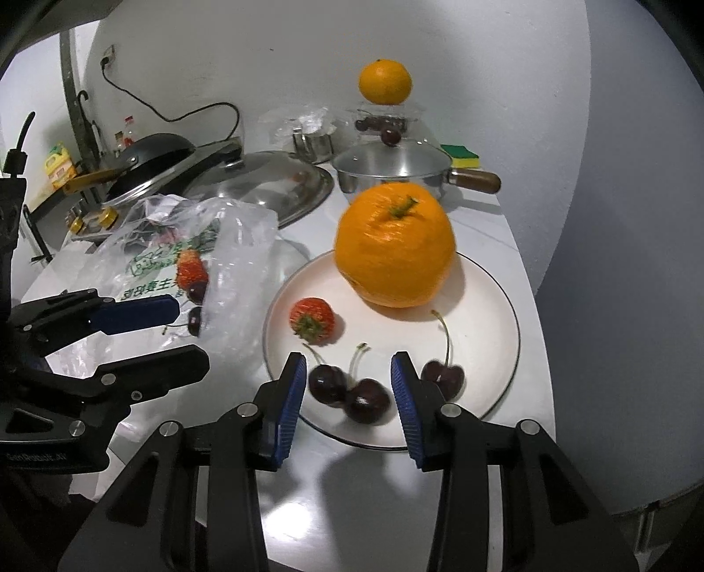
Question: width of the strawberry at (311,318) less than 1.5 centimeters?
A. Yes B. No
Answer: B

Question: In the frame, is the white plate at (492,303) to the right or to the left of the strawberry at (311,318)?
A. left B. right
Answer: B

